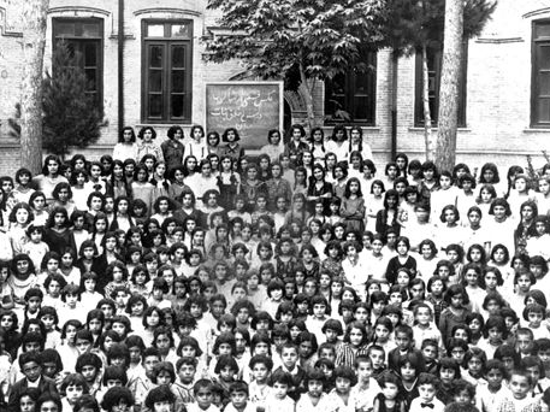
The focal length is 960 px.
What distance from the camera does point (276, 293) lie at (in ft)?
24.1

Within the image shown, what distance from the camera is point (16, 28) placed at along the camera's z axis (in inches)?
613

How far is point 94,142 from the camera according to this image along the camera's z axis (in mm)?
15030

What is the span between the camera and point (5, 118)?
15716 mm

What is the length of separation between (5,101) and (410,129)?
6876 mm

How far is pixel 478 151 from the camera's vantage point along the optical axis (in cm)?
1632

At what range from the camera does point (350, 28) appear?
13003 millimetres

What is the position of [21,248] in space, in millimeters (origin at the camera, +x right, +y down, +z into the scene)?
(-2052, 345, 7708)

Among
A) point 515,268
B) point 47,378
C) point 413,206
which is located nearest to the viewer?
point 47,378

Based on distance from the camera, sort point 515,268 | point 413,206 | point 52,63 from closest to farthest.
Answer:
point 515,268 → point 413,206 → point 52,63

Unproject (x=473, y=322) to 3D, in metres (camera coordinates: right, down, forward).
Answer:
(1.42, 0.83, 6.82)

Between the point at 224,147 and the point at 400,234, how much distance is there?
2715 mm

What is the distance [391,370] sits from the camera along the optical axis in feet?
21.1

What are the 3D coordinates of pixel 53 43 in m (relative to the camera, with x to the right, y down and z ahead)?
(-3.76, -2.75, 16.29)

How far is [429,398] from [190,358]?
1.58 m

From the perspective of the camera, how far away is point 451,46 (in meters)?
11.3

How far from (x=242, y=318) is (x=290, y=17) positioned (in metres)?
6.71

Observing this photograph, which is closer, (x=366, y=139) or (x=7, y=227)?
(x=7, y=227)

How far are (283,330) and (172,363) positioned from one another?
2.69 feet

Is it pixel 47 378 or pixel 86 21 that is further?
pixel 86 21

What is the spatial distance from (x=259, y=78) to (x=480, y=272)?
7114 millimetres

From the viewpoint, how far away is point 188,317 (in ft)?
22.6
